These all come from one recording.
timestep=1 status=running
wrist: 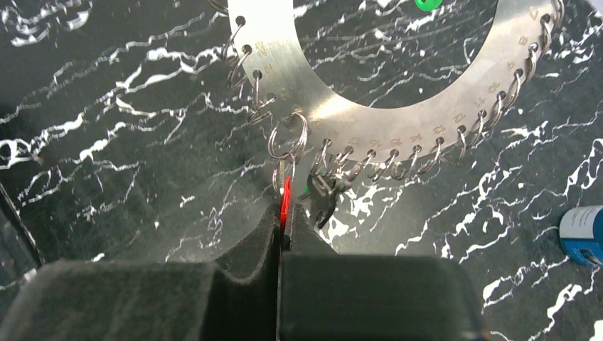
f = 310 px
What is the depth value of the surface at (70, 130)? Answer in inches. 11.7
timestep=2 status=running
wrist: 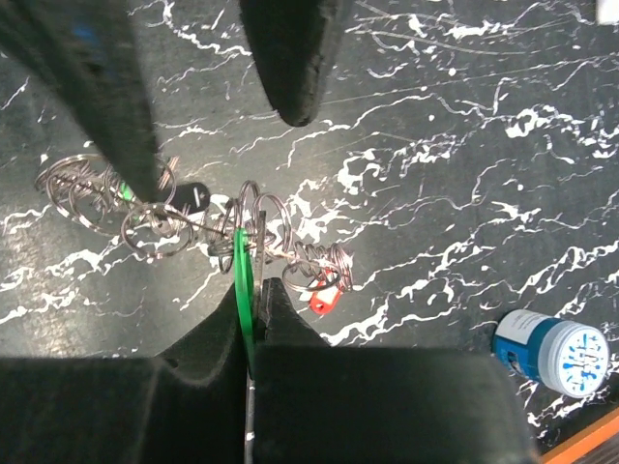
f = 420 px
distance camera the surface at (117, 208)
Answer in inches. 11.3
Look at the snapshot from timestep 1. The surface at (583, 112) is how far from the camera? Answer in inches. 14.7
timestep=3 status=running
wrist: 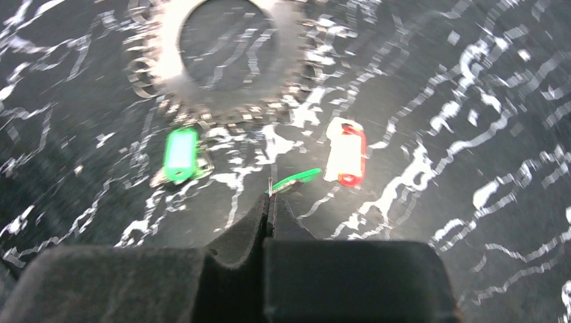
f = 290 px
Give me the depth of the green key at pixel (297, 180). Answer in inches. 9.5
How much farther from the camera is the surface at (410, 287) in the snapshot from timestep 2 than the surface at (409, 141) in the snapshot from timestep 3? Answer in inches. 5.8
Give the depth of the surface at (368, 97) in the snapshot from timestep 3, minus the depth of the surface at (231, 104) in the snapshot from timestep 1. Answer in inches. -3.1
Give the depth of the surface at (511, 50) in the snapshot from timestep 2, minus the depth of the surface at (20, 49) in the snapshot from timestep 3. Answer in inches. 6.4
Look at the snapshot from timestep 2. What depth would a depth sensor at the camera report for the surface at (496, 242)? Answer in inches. 16.7
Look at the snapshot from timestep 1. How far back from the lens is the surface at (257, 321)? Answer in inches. 2.4
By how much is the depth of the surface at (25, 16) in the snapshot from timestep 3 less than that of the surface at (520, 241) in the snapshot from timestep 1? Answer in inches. 2.8
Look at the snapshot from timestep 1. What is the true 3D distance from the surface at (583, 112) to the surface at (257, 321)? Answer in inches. 19.0
